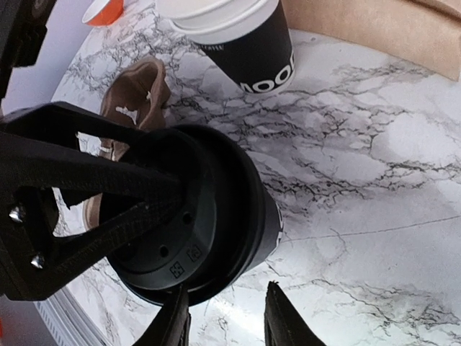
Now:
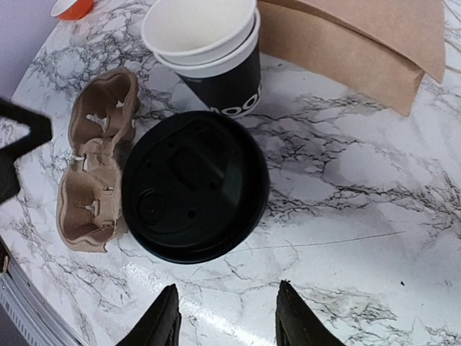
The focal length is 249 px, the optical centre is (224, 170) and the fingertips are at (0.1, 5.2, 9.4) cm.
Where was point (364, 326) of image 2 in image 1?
[422, 332]
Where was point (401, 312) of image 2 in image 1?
out of view
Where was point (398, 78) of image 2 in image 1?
[441, 39]
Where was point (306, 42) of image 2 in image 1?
[338, 11]
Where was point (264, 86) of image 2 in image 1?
[298, 60]
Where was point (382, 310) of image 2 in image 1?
[443, 312]
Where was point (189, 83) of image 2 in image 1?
[211, 55]
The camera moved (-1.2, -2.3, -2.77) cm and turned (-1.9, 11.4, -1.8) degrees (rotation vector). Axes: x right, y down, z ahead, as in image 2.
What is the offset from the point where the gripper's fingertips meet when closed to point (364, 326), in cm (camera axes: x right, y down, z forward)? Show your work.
Match in image 1: (422, 332)
Lens distortion: too large to triangulate
Depth by eye ≈ 17.7 cm
Right of the camera ≈ 13.1 cm
Down from the camera ≈ 14.6 cm
Offset = (right, down, depth) - fingertips = (13.1, 14.6, 17.7) - (0.1, 5.2, 9.4) = (13.0, 9.4, 8.3) cm
Is that point where the fingertips would close? no
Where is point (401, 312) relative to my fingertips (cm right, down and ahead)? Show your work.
Match in image 1: out of view, so can't triangulate
Depth by eye ≈ 17.0 cm
Right of the camera ≈ 17.0 cm
Down from the camera ≈ 13.6 cm
Offset = (right, down, depth) - fingertips = (17.0, 13.6, 17.0) - (0.1, 5.2, 9.4) = (16.9, 8.4, 7.6) cm
Is that point where the fingertips would close? no
